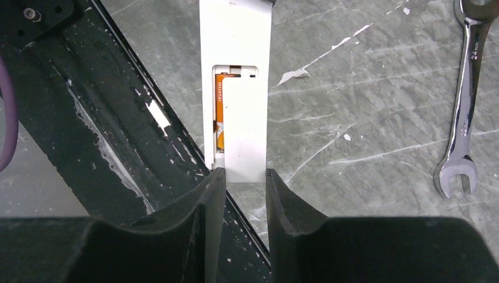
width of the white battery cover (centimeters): 2.3
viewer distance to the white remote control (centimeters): 12.8
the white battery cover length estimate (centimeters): 6.0
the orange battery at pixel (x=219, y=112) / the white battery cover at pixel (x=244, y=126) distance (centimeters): 1.6
